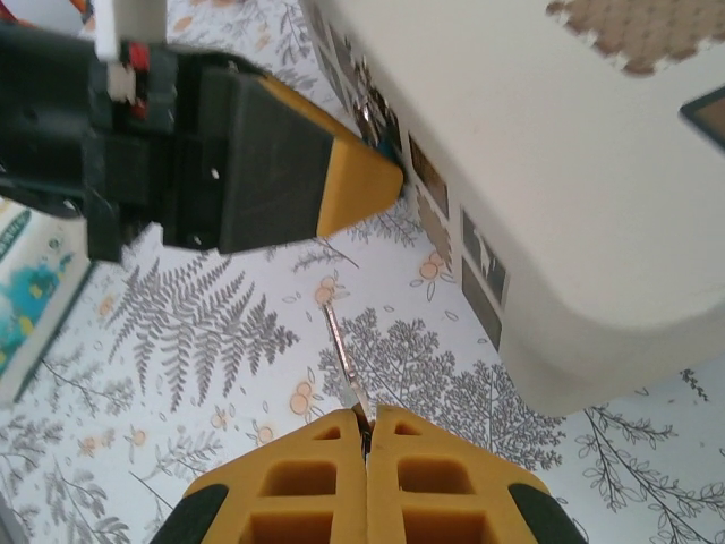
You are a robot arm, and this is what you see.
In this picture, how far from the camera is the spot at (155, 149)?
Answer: 5.1 in
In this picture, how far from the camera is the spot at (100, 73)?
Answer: 4.8 in
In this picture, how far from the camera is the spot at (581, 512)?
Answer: 6.6 in
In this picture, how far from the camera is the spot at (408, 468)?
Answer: 2.9 in
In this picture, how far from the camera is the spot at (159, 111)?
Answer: 5.2 in
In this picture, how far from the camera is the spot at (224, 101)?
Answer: 5.5 in
